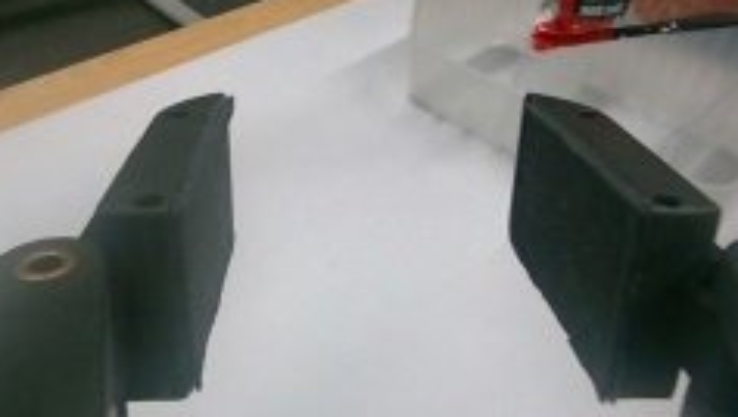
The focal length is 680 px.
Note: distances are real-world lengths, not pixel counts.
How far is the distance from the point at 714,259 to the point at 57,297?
0.072 metres

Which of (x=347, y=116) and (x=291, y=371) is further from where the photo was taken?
(x=347, y=116)

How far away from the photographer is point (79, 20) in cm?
179.9

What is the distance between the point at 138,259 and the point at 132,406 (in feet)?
0.796

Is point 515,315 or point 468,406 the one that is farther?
point 515,315

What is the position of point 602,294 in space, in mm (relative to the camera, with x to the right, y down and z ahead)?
(29, 11, 86)

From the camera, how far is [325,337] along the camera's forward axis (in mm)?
331

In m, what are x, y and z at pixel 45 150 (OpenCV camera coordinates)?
(-0.201, -0.035, 0.405)

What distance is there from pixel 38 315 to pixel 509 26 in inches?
20.53

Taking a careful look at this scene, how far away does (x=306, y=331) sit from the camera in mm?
333

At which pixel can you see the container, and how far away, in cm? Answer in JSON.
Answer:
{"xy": [636, 76], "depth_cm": 49.8}

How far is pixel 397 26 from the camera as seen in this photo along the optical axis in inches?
22.43

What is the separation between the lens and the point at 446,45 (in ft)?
1.652

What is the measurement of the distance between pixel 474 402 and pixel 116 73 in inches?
14.02

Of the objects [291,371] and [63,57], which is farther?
[63,57]

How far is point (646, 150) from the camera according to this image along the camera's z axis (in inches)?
3.60

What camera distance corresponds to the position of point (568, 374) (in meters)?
0.333

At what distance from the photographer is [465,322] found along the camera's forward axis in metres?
0.349
